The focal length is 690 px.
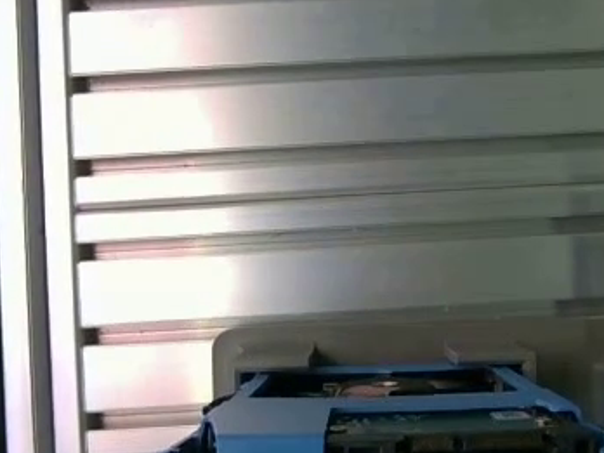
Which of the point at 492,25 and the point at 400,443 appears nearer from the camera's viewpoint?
the point at 400,443

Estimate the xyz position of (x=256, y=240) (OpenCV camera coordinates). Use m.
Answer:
(-0.021, 0.007, 0.331)

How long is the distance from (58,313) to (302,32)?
6.94 inches

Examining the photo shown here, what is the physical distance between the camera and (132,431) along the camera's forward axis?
0.329 m

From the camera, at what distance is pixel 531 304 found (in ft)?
1.036

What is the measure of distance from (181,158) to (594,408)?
0.226 meters

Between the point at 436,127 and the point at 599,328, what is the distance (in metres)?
0.123

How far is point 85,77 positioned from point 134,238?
0.082 metres

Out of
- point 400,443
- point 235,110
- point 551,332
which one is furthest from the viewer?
point 235,110

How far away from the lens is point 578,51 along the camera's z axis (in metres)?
0.322

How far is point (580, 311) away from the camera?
1.029 ft

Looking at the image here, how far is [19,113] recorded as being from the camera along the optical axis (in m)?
0.342

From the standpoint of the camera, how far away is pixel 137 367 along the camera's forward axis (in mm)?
330

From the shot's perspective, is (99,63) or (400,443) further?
(99,63)

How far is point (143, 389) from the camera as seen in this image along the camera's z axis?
0.330 metres

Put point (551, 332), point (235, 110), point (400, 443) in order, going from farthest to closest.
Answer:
point (235, 110) > point (551, 332) > point (400, 443)

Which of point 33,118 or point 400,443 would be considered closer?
point 400,443

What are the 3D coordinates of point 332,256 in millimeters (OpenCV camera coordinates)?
(15, 14, 325)

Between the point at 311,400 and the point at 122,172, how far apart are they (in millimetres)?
171

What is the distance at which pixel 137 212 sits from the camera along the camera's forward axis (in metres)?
0.336

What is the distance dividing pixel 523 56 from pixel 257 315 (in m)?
0.178

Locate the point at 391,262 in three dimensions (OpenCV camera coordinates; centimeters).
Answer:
(4.3, 1.7, 32.3)

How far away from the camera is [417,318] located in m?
0.320
